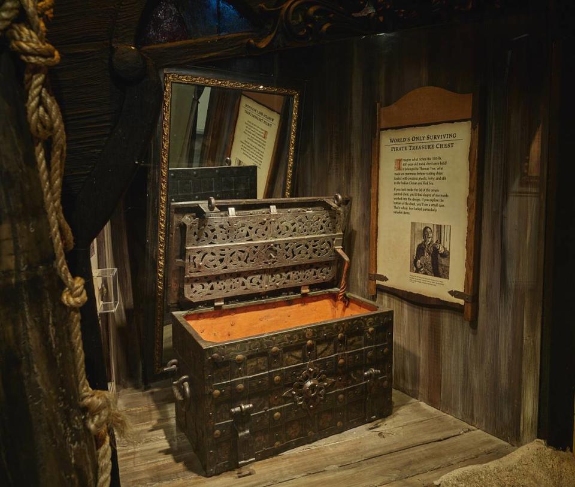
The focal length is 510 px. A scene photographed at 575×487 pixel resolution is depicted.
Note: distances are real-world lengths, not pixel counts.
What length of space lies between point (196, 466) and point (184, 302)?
0.67 meters

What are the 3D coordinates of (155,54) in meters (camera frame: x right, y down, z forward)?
(-0.23, -0.33, 0.90)

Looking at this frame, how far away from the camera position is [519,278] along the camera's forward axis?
191 cm

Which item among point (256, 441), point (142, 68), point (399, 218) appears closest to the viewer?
point (142, 68)

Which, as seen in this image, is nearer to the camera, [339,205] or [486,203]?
[486,203]

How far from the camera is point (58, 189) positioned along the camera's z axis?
2.62 feet

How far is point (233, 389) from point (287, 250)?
2.37ft

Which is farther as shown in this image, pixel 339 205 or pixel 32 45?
pixel 339 205

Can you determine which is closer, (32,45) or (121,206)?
(32,45)

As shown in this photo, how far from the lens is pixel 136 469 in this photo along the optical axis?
1.86 metres

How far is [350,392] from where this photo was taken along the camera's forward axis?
84.9 inches

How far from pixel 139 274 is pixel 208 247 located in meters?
0.54

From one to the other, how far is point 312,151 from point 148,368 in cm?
141

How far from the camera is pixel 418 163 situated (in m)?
2.25

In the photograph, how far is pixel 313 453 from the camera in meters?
1.99

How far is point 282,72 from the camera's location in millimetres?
2615

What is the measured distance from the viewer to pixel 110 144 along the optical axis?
0.89 metres

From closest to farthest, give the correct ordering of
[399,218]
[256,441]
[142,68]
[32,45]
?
[32,45], [142,68], [256,441], [399,218]

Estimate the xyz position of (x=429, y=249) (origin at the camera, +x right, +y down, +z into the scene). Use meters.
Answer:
(0.62, 0.03, 2.23)

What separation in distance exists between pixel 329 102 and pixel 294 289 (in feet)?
3.27

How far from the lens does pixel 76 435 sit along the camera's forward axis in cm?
81

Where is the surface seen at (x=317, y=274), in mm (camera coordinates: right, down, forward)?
(144, 151, 2494)

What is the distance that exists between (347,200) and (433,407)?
3.39 feet
